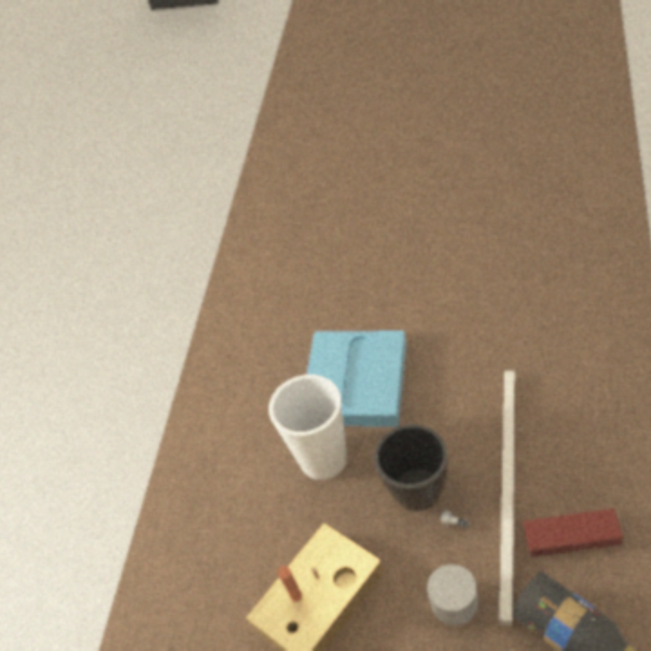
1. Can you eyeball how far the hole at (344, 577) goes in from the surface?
About 1.4cm.
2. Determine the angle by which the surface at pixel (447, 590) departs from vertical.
About 90°.
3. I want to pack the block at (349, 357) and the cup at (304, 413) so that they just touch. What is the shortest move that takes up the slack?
About 1.5cm.
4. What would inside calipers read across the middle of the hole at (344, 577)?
About 2.3cm.
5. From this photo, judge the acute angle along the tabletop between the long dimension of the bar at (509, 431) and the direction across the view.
About 82°.
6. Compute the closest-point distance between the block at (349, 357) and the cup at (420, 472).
About 5.0cm.
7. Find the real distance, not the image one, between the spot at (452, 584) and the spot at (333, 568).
About 11.5cm.
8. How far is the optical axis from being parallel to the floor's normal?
About 41°.
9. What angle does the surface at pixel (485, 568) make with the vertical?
About 90°.
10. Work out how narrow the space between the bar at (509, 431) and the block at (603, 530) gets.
About 1.1cm.
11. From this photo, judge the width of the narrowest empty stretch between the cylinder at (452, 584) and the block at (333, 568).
About 5.2cm.
